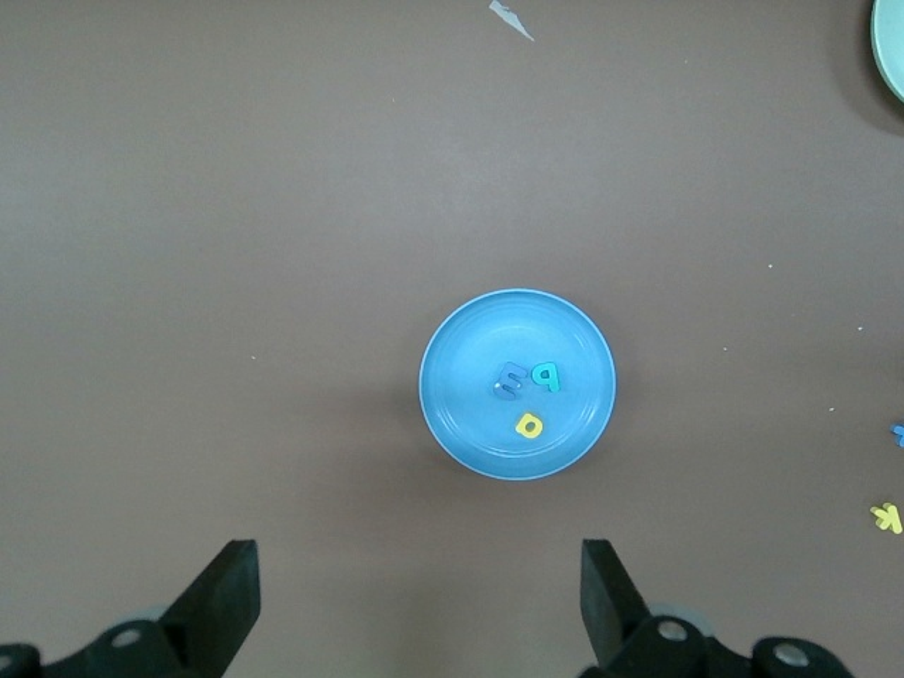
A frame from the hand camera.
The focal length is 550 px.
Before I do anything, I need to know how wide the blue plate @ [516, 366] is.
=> 19.6 centimetres
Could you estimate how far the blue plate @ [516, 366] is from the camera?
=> 56.6 centimetres
